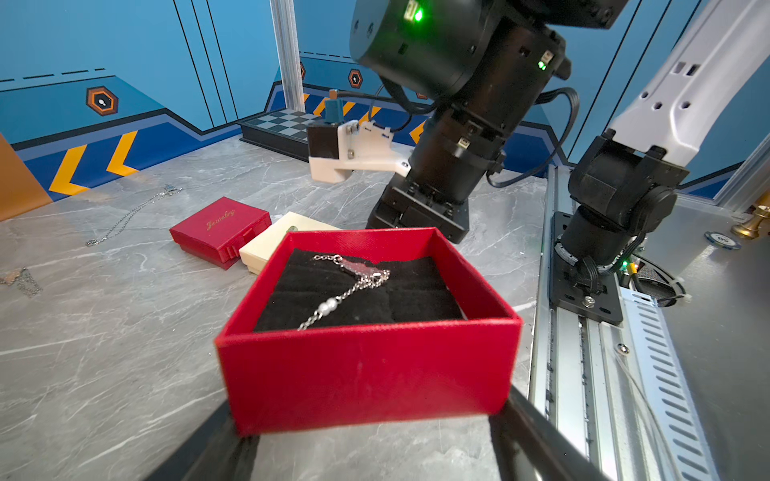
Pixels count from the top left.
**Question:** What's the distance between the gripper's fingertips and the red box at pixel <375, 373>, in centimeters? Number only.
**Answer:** 3

